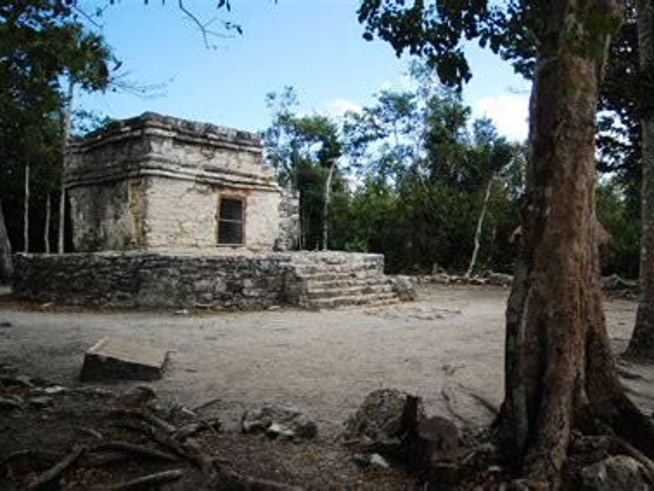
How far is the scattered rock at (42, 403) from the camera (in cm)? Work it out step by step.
Endpoints: (28, 404), (53, 400)
Real size ≈ 22.3 cm
Size in the image = √((53 − 28)² + (404 − 400)²) = 25 px
Focal length ≈ 530 px
Distance from the camera = focal length × real size ÷ size in the image = 530 × 22.3 ÷ 25 = 472.8 cm
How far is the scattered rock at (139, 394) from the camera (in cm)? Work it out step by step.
Endpoints: (119, 405), (153, 388)
Real size ≈ 35.1 cm
Size in the image = √((153 − 119)² + (405 − 388)²) = 38 px
Distance from the camera = focal length × real size ÷ size in the image = 530 × 35.1 ÷ 38 = 489.6 cm
